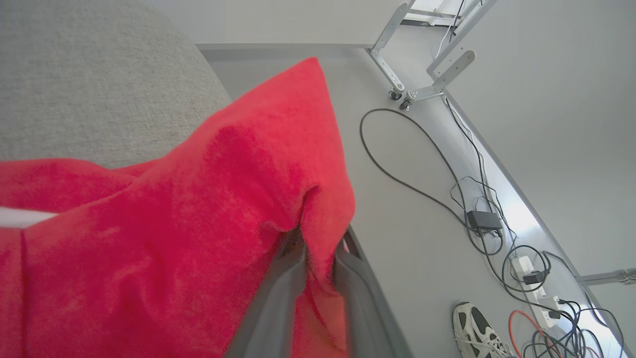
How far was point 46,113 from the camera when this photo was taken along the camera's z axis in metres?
0.15

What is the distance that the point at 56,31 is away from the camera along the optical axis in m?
0.19

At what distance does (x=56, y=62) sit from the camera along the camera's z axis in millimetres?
176

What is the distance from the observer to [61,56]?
180 millimetres

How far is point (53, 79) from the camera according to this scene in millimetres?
167

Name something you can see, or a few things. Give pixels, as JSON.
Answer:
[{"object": "shoe", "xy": [477, 328]}, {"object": "red garment", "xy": [174, 223]}, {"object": "power strip", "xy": [525, 265]}]
